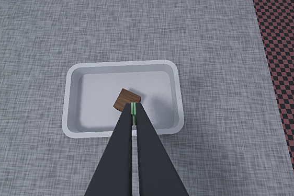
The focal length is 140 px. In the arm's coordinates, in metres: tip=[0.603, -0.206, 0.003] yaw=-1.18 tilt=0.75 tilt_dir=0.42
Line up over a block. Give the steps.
Block: pixel (126, 99)
Spot straight below the gripper: (135, 116)
Gap right in the picture ≈ -0.013 m
Gap up in the picture ≈ 0.024 m
Picture right, in the arm's axes = (cos(yaw), sin(yaw)) = (cos(-1.18), sin(-1.18)) = (0.381, -0.925)
Picture up, in the arm's axes = (-sin(yaw), cos(yaw)) = (0.925, 0.381)
Move = gap right × picture right + gap up × picture up = -0.013 × (0.381, -0.925) + 0.024 × (0.925, 0.381) = (0.017, 0.021) m
New position = tip + move = (0.603, -0.206) + (0.017, 0.021) = (0.620, -0.185) m
Length of the move = √(0.017² + 0.021²) = 0.027 m
Lined up before the move (within 0.02 m)? 0.027 ≥ 0.02, so no
